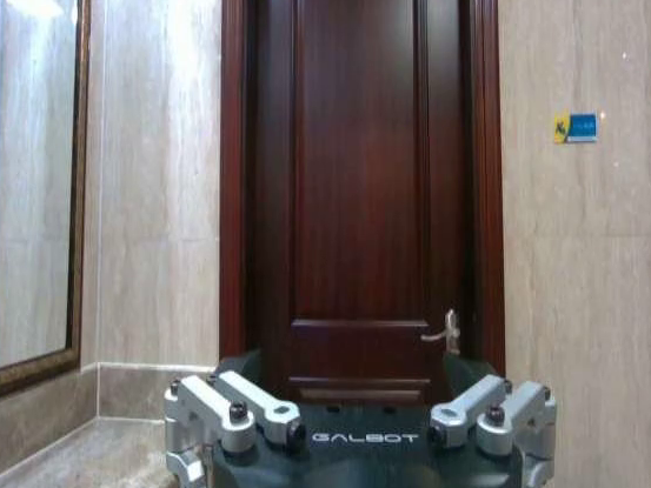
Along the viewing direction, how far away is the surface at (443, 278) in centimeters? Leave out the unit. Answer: 117.1
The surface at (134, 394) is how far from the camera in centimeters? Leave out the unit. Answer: 111.7
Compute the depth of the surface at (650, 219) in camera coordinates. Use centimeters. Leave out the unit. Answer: 104.6
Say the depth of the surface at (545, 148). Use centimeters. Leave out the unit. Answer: 107.3
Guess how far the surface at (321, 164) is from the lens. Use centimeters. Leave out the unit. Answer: 121.8
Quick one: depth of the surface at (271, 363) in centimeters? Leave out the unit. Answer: 119.7
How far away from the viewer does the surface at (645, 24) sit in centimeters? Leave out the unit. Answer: 106.7
